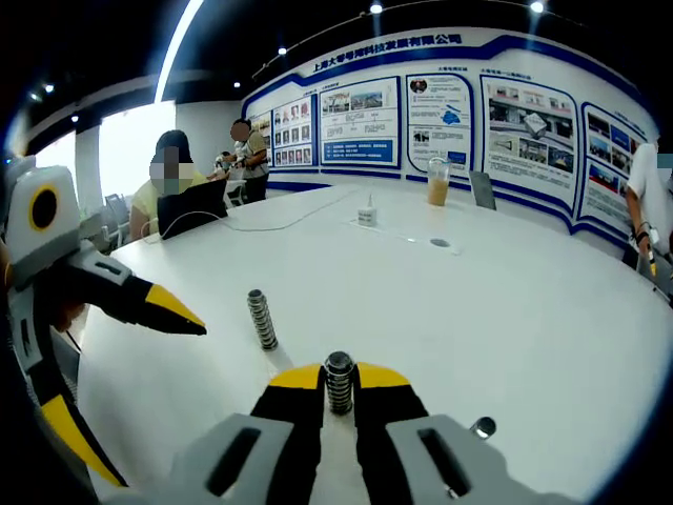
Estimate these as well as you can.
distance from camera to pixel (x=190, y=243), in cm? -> 42.5
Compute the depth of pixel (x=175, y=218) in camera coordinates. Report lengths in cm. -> 48.1
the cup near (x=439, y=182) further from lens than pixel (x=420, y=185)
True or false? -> false
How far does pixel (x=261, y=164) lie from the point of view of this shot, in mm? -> 2145
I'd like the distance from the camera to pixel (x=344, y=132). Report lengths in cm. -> 237.2
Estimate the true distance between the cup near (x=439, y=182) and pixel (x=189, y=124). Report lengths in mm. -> 4707
